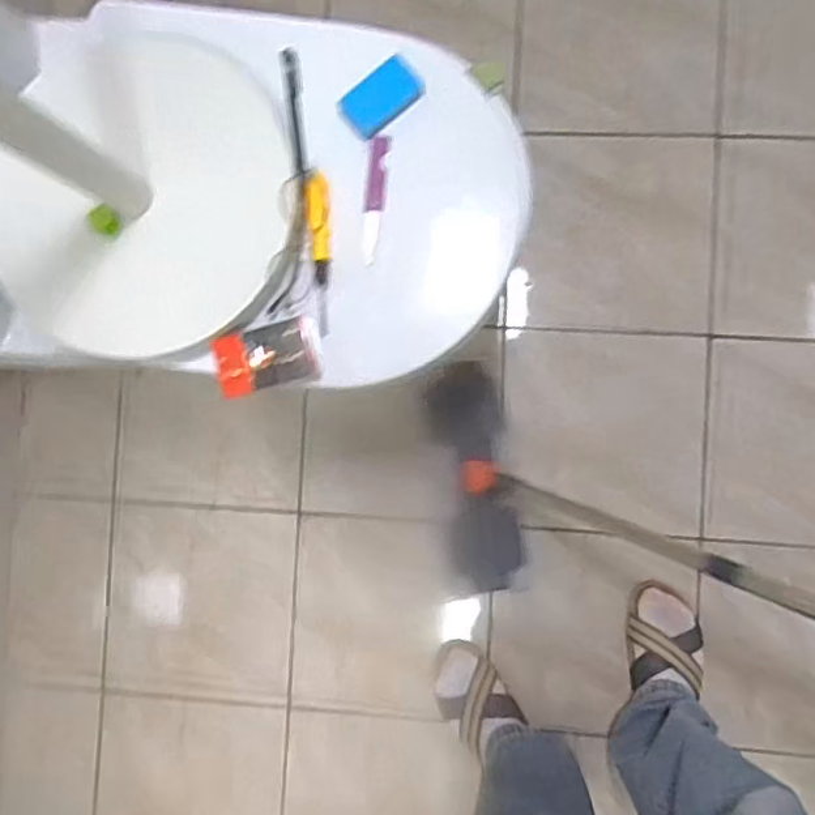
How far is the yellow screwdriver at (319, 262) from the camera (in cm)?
67.0
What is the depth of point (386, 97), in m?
0.662
